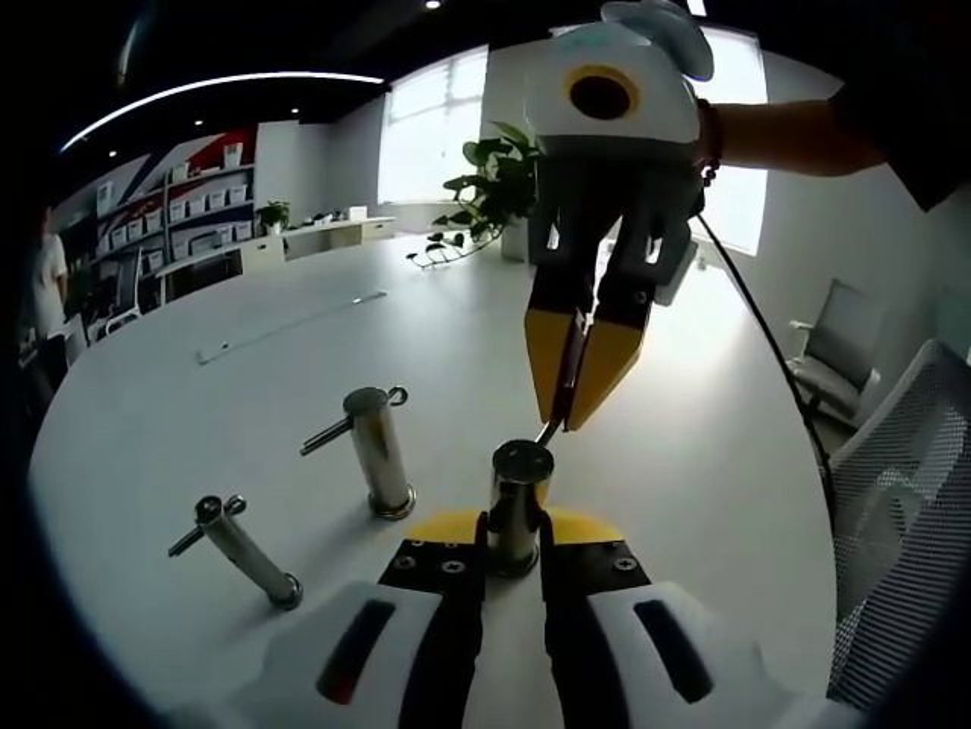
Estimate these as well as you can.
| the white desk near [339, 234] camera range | 2.96 m |
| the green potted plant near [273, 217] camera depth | 2.26 m |
